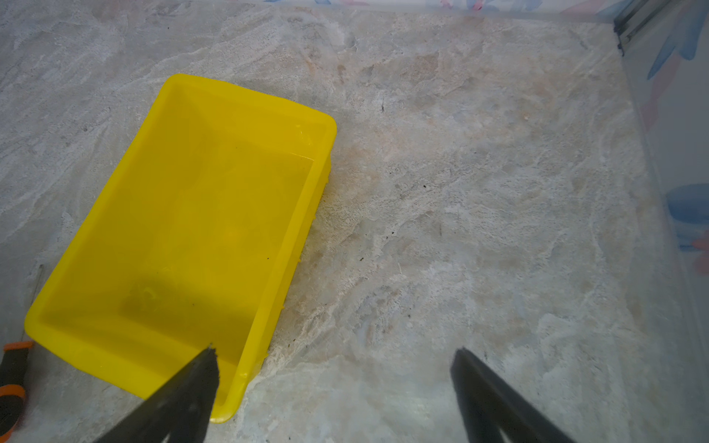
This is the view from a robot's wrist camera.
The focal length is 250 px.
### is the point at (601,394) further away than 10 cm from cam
Yes.

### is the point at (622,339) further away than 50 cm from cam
No.

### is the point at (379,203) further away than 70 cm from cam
No.

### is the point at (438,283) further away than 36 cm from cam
No.

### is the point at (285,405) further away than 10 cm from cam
Yes.

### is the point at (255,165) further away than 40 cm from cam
No.

